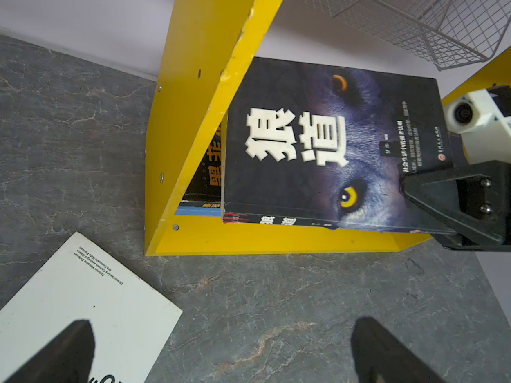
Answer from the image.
Query: Is the pointing axis of your fingers within 2 cm of the black orange-titled book at (209, 167)? (Y/N)
Result: N
Query: Tell me whether the jaws would still fall short of the black orange-titled book at (209, 167) once pushed 30 cm along their axis. (Y/N)
Result: N
